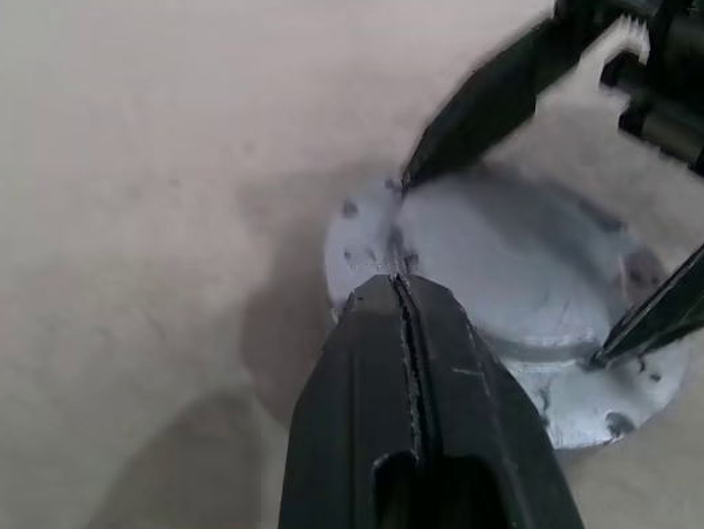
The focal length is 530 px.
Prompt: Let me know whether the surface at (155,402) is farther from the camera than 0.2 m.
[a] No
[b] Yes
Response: [a] No

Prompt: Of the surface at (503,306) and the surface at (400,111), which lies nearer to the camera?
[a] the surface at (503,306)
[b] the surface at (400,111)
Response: [a] the surface at (503,306)

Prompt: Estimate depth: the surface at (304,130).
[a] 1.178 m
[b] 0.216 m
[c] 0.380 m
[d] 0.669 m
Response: [b] 0.216 m

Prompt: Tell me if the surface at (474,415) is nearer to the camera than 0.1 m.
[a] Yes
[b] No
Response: [a] Yes

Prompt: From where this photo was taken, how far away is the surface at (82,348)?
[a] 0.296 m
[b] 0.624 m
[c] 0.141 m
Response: [c] 0.141 m

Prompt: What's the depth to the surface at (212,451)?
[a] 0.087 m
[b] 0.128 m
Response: [b] 0.128 m

